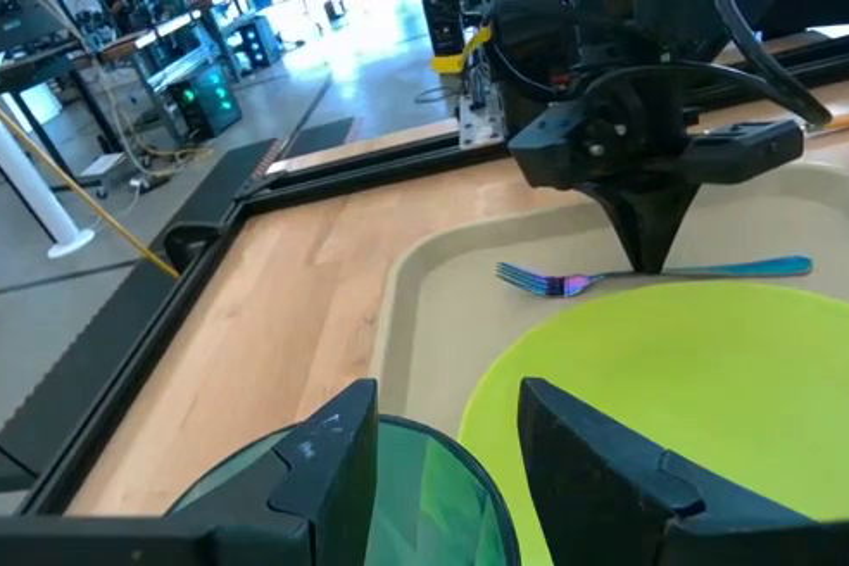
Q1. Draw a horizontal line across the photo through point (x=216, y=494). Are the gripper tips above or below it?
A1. above

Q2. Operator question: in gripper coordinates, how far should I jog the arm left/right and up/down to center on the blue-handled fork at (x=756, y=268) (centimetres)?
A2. right by 22.8 centimeters, down by 4.1 centimeters

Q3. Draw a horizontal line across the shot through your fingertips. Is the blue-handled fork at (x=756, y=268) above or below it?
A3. above

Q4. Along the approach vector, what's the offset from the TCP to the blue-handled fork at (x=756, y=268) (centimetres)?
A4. roughly 26.2 centimeters

